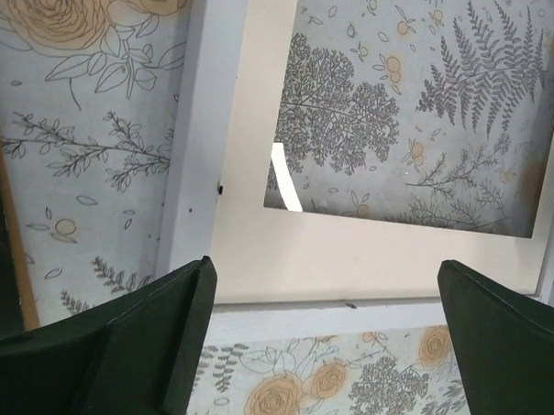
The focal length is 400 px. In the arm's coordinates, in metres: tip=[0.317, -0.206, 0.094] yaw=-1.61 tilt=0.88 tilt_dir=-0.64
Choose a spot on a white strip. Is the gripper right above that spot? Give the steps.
White strip: pixel (288, 192)
Going straight down, the gripper lands at: (258, 232)
Gap right in the picture: about 0.027 m
Gap up in the picture: about 0.017 m
Picture right, in the arm's axes = (cos(yaw), sin(yaw)) = (cos(-1.61), sin(-1.61)) = (-0.039, -0.999)
Picture up, in the arm's axes = (-sin(yaw), cos(yaw)) = (0.999, -0.039)
Move = gap right * picture right + gap up * picture up = 0.027 * (-0.039, -0.999) + 0.017 * (0.999, -0.039) = (0.016, -0.028) m
New position = tip + move = (0.317, -0.206) + (0.016, -0.028) = (0.333, -0.234) m
Distance to move = sqrt(0.016^2 + (-0.028)^2) = 0.032 m
Lined up (within 0.02 m)? 0.032 >= 0.02, so no
